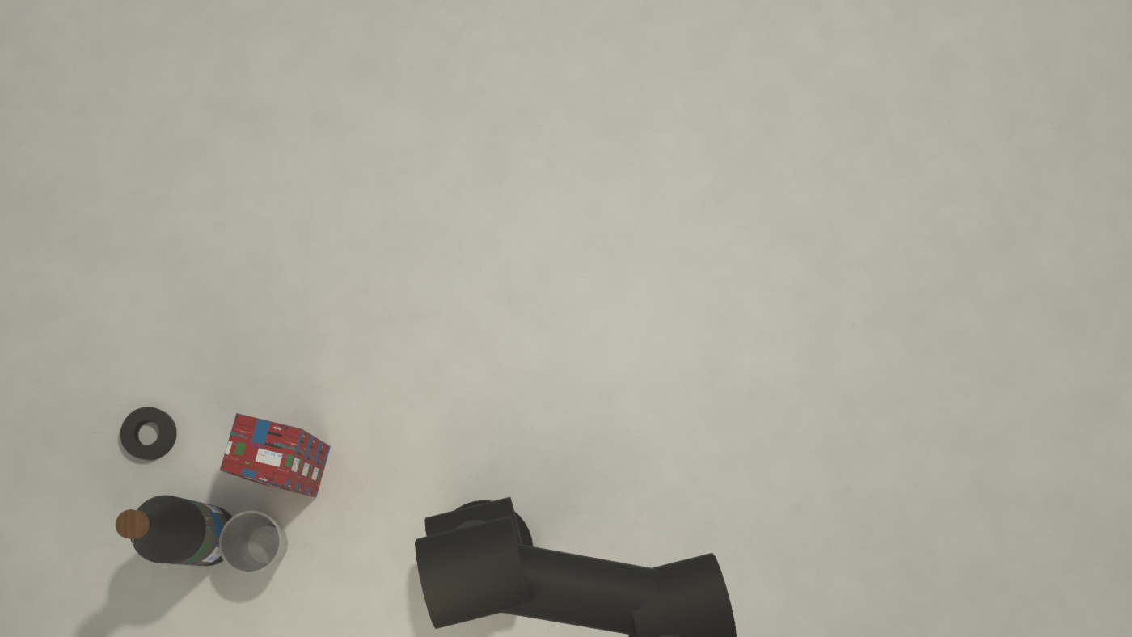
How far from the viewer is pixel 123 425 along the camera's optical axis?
1.660 meters

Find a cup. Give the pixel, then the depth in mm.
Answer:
[252, 542], 1645 mm

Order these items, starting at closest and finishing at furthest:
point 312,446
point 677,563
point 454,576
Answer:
point 454,576, point 677,563, point 312,446

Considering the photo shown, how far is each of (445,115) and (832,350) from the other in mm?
603

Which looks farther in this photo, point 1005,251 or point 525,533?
point 1005,251

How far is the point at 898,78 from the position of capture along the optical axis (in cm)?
177.4

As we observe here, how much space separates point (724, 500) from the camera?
1.658m

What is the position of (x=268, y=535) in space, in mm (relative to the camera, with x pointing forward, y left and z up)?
(1646, 375, -274)

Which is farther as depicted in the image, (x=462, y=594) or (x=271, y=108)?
(x=271, y=108)

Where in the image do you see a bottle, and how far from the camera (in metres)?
(175, 530), 1.435 metres

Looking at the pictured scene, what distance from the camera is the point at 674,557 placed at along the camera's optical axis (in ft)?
5.394

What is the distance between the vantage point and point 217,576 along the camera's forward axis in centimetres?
164.0

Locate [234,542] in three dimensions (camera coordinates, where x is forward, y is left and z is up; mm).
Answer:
(1601, 406, -274)

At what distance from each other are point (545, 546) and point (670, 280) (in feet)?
1.254

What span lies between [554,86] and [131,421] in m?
0.708

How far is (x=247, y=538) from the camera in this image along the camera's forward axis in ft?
5.384

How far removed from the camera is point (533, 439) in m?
1.675

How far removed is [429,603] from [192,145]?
0.782 m

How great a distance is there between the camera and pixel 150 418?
1.662m
